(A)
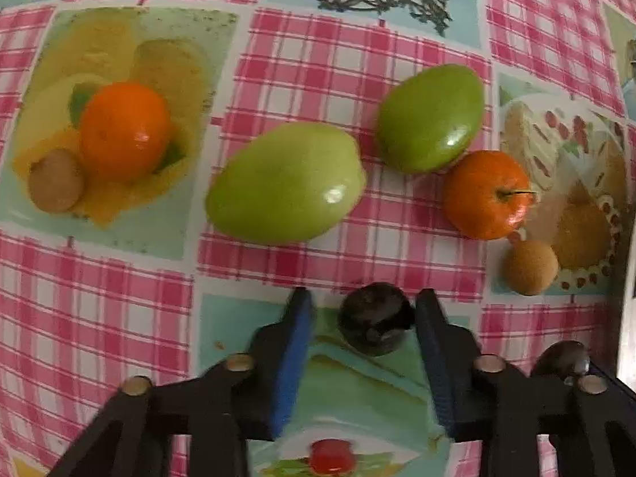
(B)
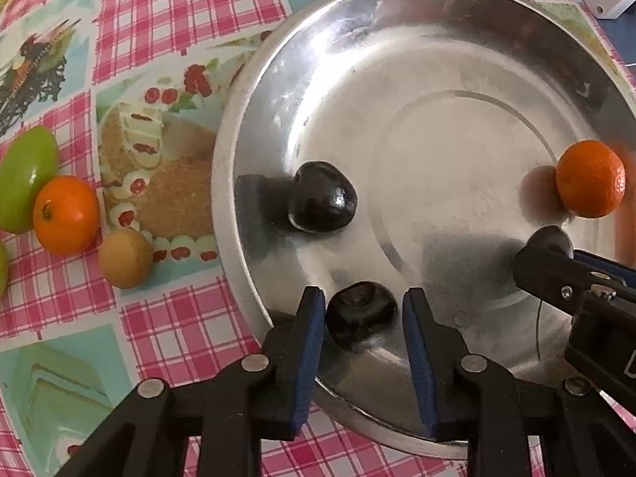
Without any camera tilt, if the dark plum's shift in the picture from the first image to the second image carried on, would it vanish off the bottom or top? top
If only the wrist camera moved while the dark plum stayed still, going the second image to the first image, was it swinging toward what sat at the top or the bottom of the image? the top
